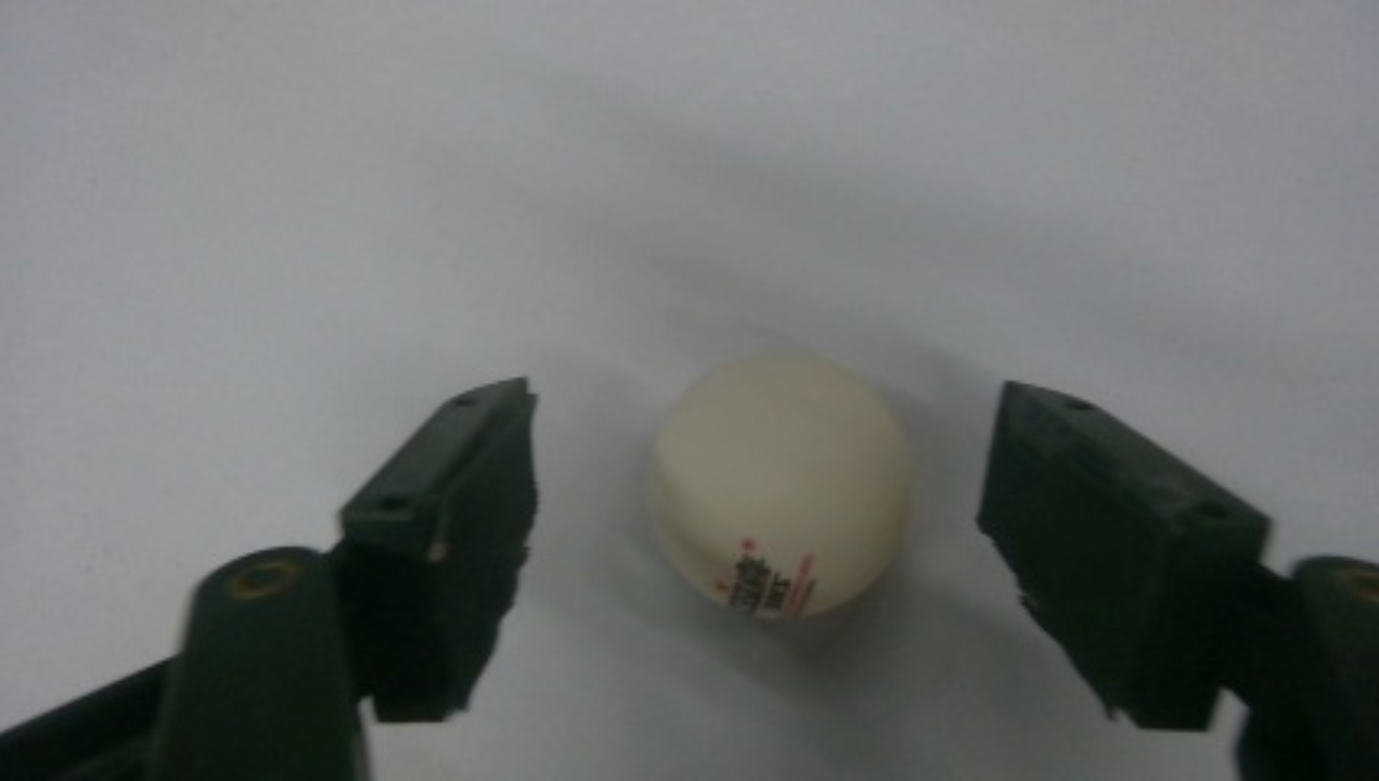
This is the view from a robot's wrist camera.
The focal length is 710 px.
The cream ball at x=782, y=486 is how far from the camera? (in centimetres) 9.2 cm
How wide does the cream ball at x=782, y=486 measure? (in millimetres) 36 mm
